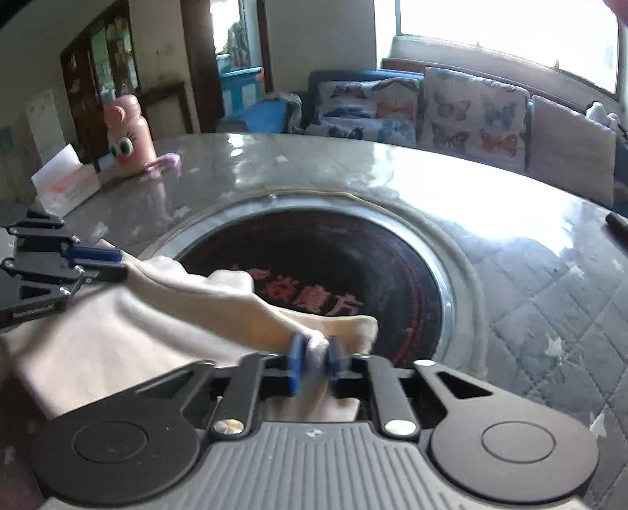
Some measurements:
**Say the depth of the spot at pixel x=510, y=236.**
25.1 centimetres

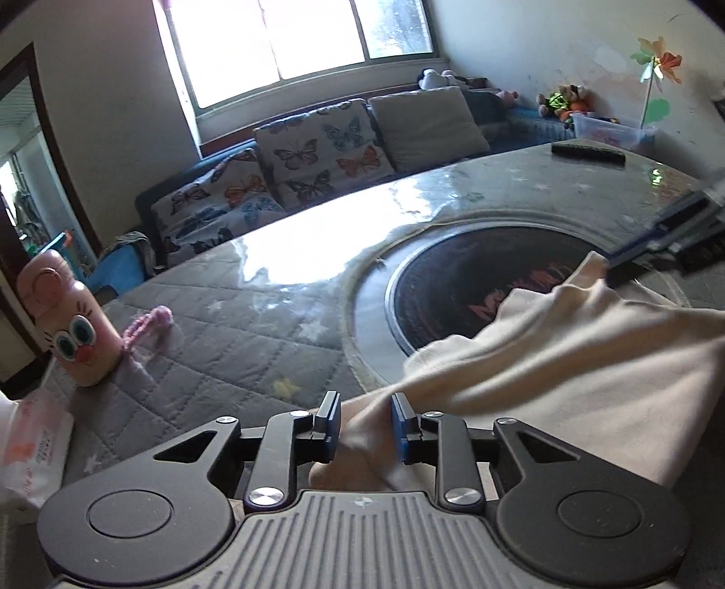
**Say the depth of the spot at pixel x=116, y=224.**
149.8 centimetres

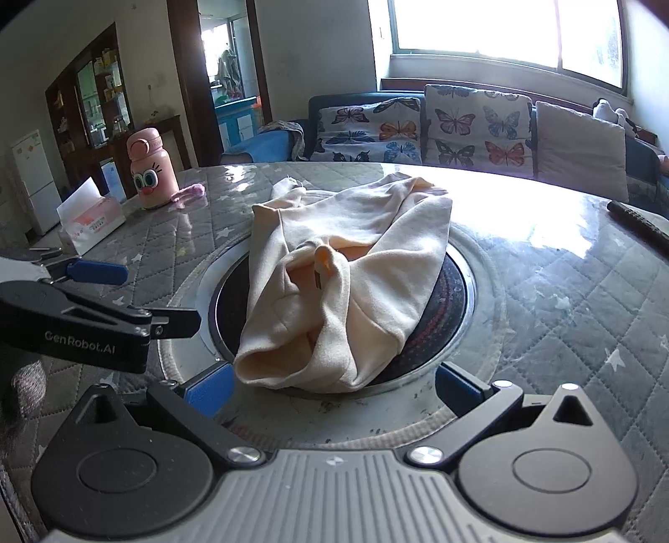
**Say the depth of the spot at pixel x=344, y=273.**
20.7 centimetres

